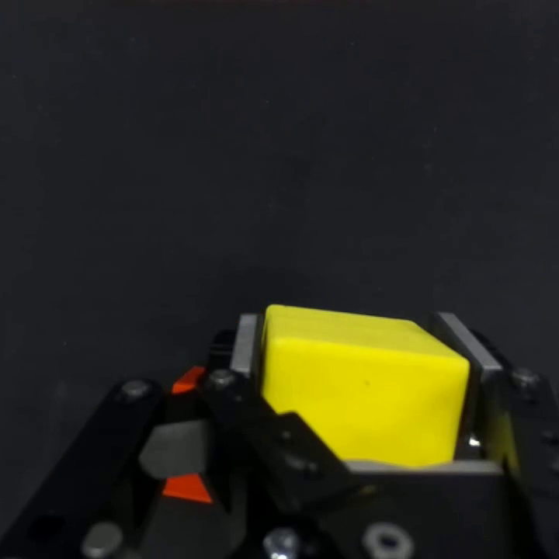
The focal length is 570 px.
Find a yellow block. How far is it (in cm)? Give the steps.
Pixel: (362, 373)
Edges: (264, 376), (462, 400)
Apparent size = sqrt((462 - 264)^2 + (400 - 376)^2) = 199 px
Actual size: about 4.9 cm
Depth = focal length * actual size / apparent size = 570 * 4.9 / 199 = 14.0 cm
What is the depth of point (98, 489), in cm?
9.1
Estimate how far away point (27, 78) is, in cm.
30.0
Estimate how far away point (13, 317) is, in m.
0.310
